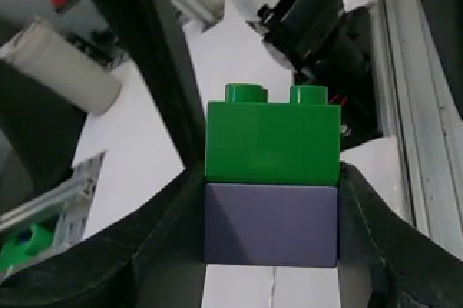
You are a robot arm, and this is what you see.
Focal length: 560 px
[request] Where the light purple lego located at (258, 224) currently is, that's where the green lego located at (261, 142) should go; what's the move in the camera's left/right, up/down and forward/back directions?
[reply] 0.1 cm to the left; 1.9 cm down; 0.3 cm back.
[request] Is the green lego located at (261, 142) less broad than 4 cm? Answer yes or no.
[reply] Yes.
